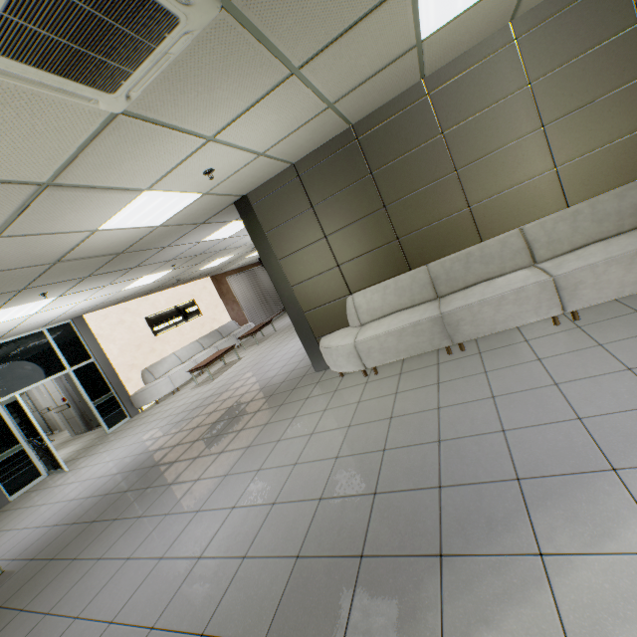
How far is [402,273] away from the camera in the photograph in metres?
4.82

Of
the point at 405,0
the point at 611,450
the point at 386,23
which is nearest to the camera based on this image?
the point at 611,450

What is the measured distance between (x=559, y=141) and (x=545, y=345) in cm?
245

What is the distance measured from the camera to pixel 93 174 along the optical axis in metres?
2.76

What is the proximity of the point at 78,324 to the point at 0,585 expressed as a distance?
22.3ft

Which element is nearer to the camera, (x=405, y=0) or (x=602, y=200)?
(x=405, y=0)

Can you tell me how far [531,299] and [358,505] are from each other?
2.90 m

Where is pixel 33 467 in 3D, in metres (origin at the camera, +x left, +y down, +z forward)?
(6.52, 3.40, 7.29)

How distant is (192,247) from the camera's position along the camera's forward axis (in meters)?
7.17

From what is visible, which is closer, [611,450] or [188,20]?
[188,20]

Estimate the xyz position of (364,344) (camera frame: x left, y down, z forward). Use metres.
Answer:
(-0.64, 0.37, 4.44)

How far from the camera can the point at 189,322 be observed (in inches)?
492

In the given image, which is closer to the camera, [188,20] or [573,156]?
[188,20]

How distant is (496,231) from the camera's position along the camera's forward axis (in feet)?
14.0

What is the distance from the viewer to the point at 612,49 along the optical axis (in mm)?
3389

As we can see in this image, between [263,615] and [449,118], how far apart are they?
5223 millimetres

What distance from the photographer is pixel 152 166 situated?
3.08m

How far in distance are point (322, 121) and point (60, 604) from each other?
5611 millimetres

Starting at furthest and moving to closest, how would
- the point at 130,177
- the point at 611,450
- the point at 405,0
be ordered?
the point at 130,177, the point at 405,0, the point at 611,450

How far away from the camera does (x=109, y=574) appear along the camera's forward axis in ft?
9.77

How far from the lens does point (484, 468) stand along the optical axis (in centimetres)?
225

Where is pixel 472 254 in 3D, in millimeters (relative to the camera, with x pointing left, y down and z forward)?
(-2073, -865, 4293)

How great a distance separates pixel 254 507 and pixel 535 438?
96.2 inches
